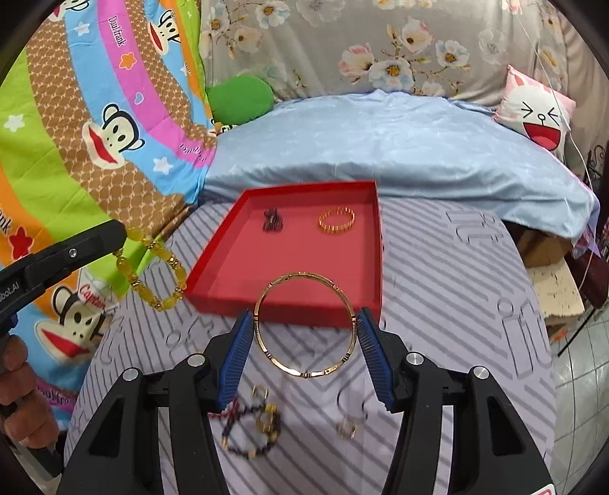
Tell me how far it is between the sheet at pixel (x=457, y=305) and the spot at pixel (x=432, y=137). (Unit: millimetres) Format: JSON -> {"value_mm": 511}
depth of the sheet at pixel (x=457, y=305)
(Unit: millimetres) Format: JSON -> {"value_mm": 234}
Please give distance of the spot at pixel (x=180, y=221) from the spot at pixel (x=286, y=394). (Unit: millimetres) Format: JSON -> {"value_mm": 484}
Tell me: the spot at pixel (x=180, y=221) or the spot at pixel (x=194, y=103), which is nearer the camera? Format: JSON -> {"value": "spot at pixel (x=180, y=221)"}
How much more depth does the spot at pixel (x=475, y=103) have than the spot at pixel (x=432, y=137)? (Unit: millimetres) Format: JSON -> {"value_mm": 211}
Pick the nearer of the spot at pixel (x=229, y=347) and the spot at pixel (x=169, y=79). Format: JSON -> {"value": "spot at pixel (x=229, y=347)"}
What depth does the camera see the spot at pixel (x=286, y=394) at? (Unit: millimetres) Format: JSON -> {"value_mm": 209}
how far away is the spot at pixel (x=475, y=103) from the spot at pixel (x=194, y=103)
(Unit: millimetres) Format: JSON -> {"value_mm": 1267}
